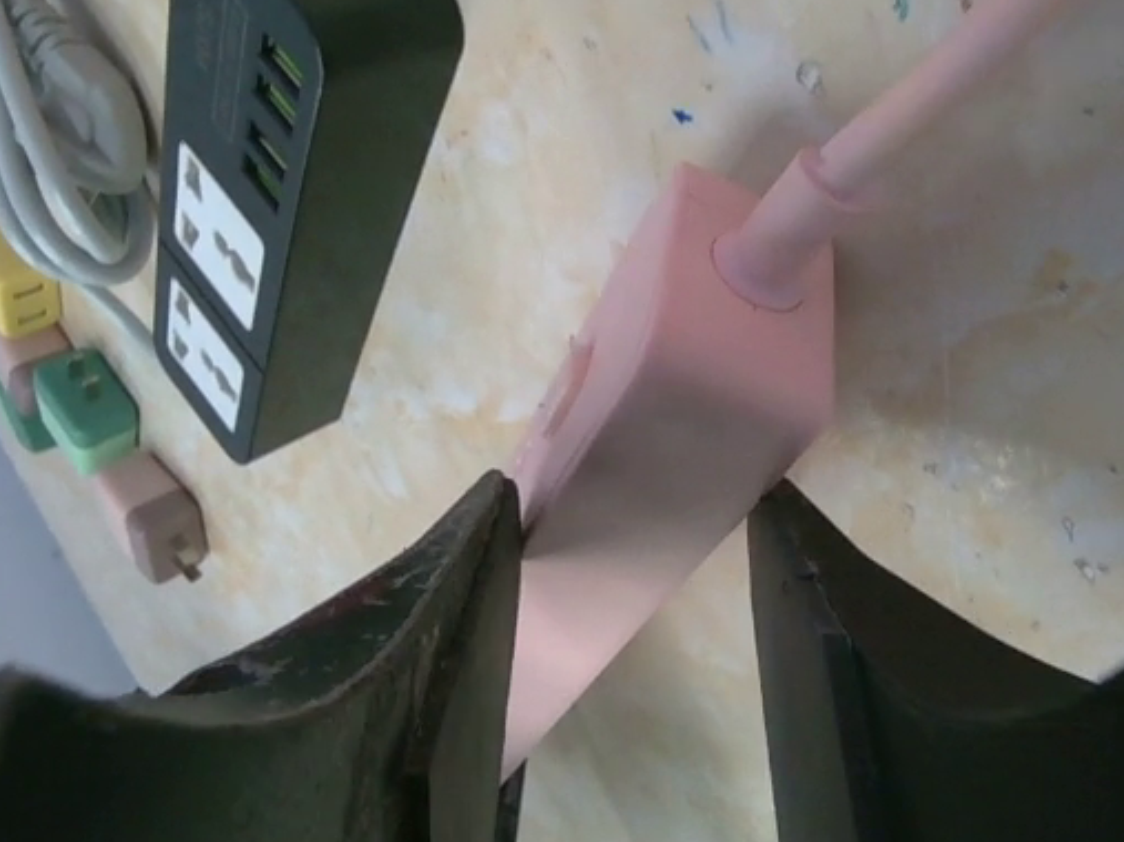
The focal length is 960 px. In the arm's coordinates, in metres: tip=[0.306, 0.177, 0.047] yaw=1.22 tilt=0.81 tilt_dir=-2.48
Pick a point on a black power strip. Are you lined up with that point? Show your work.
Black power strip: at (315, 18)
Going straight down, the gripper lands at: (646, 488)
Error right in the picture ≈ -0.075 m
Error up in the picture ≈ 0.063 m
Picture right, in the arm's axes = (cos(yaw), sin(yaw)) = (cos(1.22), sin(1.22)) = (0.344, 0.939)
Picture up, in the arm's axes = (-sin(yaw), cos(yaw)) = (-0.939, 0.344)
Move = error right · picture right + error up · picture up = -0.075 · (0.344, 0.939) + 0.063 · (-0.939, 0.344) = (-0.085, -0.049) m
New position = tip + move = (0.306, 0.177) + (-0.085, -0.049) = (0.221, 0.128) m
Distance to move = √((-0.085)² + (-0.049)²) = 0.098 m
Lined up (within 0.02 m)? 0.098 ≥ 0.02, so no
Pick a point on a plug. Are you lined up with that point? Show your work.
Plug: at (87, 406)
Going straight down, the gripper lands at: (646, 488)
Error right in the picture ≈ -0.338 m
Error up in the picture ≈ -0.123 m, after correcting for the viewing angle (in raw pixels, the point is above the landing spot)
Picture right, in the arm's axes = (cos(yaw), sin(yaw)) = (cos(1.22), sin(1.22)) = (0.344, 0.939)
Picture up, in the arm's axes = (-sin(yaw), cos(yaw)) = (-0.939, 0.344)
Move = error right · picture right + error up · picture up = -0.338 · (0.344, 0.939) + (-0.123) · (-0.939, 0.344) = (-0.001, -0.360) m
New position = tip + move = (0.306, 0.177) + (-0.001, -0.360) = (0.305, -0.183) m
Distance to move = √((-0.001)² + (-0.360)²) = 0.360 m
Lined up (within 0.02 m)? 0.360 ≥ 0.02, so no
